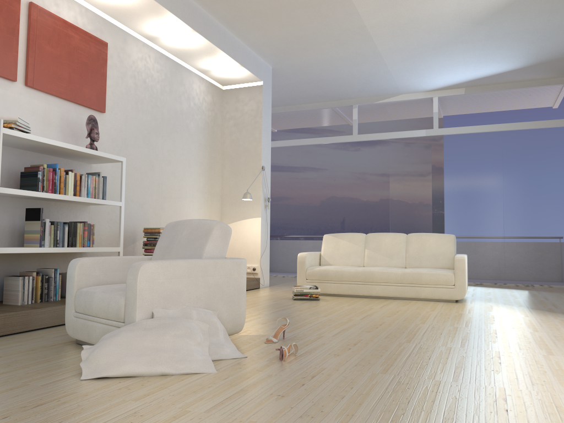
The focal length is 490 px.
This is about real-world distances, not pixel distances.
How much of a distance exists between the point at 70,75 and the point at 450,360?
4.38 m

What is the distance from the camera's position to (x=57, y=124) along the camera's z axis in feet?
15.8

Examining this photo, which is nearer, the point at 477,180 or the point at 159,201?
the point at 159,201

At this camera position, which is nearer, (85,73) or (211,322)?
(211,322)

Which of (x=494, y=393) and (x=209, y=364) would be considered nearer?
(x=494, y=393)

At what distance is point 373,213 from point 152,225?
33.1 ft

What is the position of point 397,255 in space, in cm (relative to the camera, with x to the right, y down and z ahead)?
(159, 61, 671)

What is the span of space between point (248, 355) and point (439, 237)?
4.35 meters

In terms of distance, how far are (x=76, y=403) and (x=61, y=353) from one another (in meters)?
1.05

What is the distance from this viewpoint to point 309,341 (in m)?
3.43

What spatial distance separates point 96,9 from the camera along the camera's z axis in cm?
535

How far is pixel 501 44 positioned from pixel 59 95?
593 cm

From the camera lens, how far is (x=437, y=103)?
30.0 ft

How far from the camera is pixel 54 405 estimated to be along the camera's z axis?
6.67 feet

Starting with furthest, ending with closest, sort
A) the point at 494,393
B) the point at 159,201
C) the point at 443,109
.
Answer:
1. the point at 443,109
2. the point at 159,201
3. the point at 494,393

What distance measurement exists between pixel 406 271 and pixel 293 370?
149 inches

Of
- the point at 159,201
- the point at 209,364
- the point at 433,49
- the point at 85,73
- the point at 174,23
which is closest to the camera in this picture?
the point at 209,364

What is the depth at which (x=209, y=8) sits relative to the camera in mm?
6046

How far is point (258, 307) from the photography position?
5.24 m

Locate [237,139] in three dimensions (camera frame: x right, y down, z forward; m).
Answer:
(-0.71, -1.15, 7.79)

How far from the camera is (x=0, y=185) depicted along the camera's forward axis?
4.25m

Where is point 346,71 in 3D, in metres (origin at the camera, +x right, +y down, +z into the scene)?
(1.08, -2.35, 8.18)

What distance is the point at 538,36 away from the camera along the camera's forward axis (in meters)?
6.75
